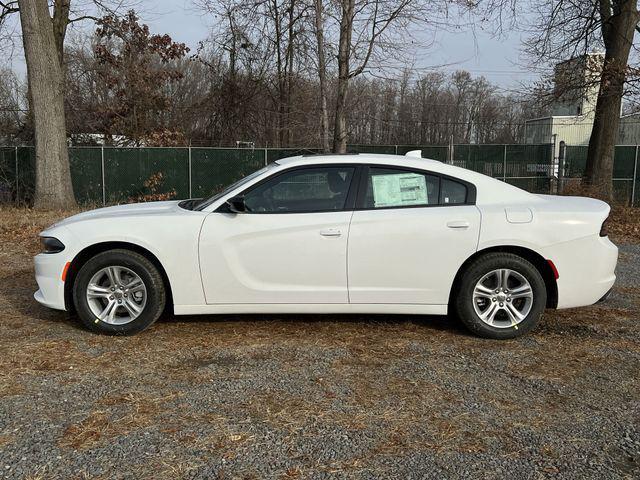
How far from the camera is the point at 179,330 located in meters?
5.11

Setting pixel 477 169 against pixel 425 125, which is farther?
pixel 425 125

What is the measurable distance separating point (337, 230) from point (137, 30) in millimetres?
18667

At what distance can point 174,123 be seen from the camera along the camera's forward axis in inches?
937

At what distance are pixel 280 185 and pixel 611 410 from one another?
2.97 m

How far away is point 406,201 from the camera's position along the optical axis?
493cm

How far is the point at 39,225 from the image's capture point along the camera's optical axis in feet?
36.0

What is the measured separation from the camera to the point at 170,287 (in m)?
4.89

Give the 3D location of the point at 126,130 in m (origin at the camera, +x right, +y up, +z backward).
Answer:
(-7.01, 3.97, -21.06)

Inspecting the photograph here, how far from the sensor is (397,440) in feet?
10.5

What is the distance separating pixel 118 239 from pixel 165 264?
448 mm

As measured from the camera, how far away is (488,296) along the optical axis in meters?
4.86

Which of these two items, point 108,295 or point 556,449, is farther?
point 108,295

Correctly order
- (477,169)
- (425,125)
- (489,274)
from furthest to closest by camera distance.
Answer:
(425,125) → (477,169) → (489,274)

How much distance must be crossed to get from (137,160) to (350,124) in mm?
11351

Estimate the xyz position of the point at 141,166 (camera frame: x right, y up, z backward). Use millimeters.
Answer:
(-5473, 2253, -17828)

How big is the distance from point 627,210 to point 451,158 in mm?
7195

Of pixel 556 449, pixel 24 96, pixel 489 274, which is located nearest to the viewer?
pixel 556 449

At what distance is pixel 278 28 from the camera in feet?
67.9

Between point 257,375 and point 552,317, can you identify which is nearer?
point 257,375

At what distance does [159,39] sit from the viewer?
21516 mm

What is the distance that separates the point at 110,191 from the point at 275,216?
46.4 feet

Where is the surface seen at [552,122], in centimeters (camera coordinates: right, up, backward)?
(1286, 650, -3216)
